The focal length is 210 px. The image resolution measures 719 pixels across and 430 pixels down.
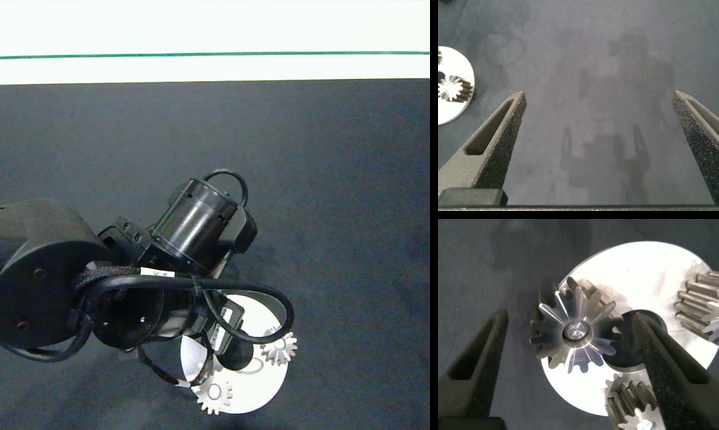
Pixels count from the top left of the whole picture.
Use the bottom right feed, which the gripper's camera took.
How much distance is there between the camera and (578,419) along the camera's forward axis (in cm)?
19.0

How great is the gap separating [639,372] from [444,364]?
5.84 inches

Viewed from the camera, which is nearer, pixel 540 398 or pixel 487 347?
pixel 487 347

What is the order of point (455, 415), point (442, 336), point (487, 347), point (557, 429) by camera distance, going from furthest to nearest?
point (557, 429), point (442, 336), point (487, 347), point (455, 415)

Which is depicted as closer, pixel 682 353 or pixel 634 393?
pixel 682 353

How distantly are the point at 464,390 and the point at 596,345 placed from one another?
0.235ft

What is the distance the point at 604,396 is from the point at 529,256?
12.3 cm

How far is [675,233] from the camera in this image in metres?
0.15

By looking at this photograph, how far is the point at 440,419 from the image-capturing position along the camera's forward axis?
2.28 inches

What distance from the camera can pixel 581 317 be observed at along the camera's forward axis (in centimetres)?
11.3

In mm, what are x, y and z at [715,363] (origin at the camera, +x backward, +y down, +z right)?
(-197, 34, 117)

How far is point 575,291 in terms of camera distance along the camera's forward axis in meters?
0.11

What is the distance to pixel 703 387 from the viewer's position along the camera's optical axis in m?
0.08

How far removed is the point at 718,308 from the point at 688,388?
2.86 inches

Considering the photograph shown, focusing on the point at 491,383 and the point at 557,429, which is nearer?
the point at 491,383

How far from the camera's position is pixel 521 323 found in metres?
0.15

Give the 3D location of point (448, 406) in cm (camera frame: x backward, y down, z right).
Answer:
(-6.2, 2.6, -4.1)

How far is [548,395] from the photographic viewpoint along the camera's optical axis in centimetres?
17.5

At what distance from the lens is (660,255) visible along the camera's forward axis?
14.2 centimetres

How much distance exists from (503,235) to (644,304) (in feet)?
0.34

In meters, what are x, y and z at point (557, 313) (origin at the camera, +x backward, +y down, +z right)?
(-0.111, -0.006, -0.011)

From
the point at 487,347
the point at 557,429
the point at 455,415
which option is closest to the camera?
the point at 455,415

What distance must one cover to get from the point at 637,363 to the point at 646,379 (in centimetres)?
1.4
